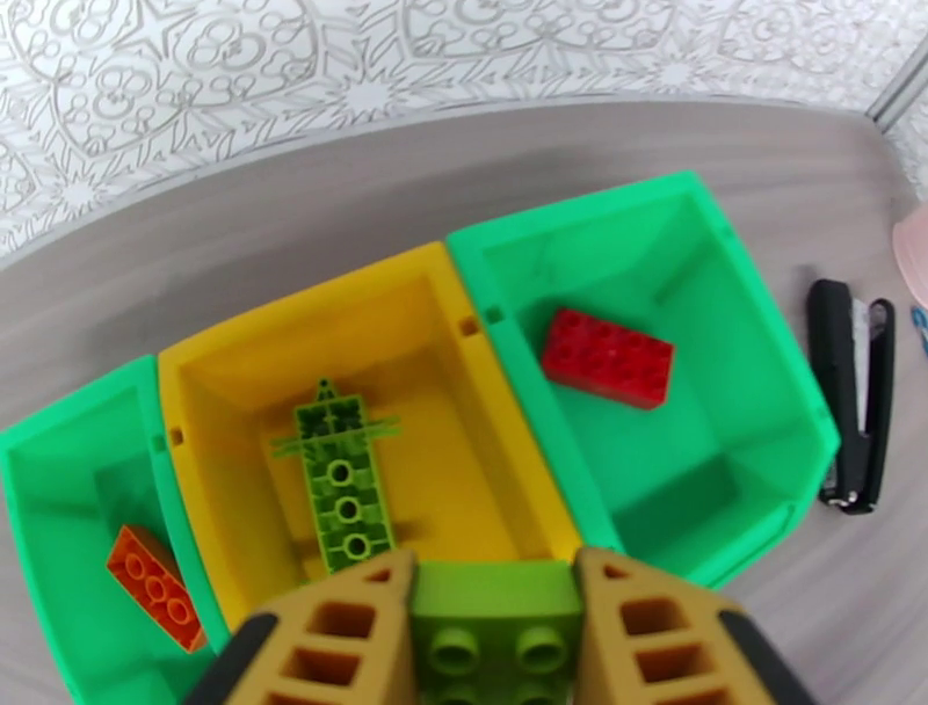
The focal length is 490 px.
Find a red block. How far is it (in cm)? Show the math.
Position in the image: (594, 356)
Edge pixels: (598, 394), (619, 326)
Size in the image = sqrt((619 - 598)^2 + (394 - 326)^2) = 71 px
Actual size: about 3.4 cm
Distance from the camera = focal length * actual size / size in the image = 490 * 3.4 / 71 = 23.5 cm
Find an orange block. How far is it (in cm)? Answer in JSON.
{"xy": [143, 566], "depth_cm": 16.5}
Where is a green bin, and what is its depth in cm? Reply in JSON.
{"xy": [690, 486], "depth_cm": 22.6}
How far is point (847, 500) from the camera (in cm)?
20.6
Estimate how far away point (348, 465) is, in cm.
19.2
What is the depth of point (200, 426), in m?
0.151
